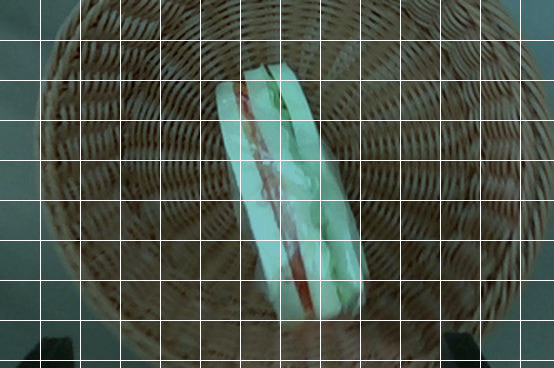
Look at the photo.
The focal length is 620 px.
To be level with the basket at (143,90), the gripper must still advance 0.241 m.
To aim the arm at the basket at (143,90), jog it 0.086 m left and 0.030 m up.
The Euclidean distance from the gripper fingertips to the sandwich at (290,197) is 0.147 m.
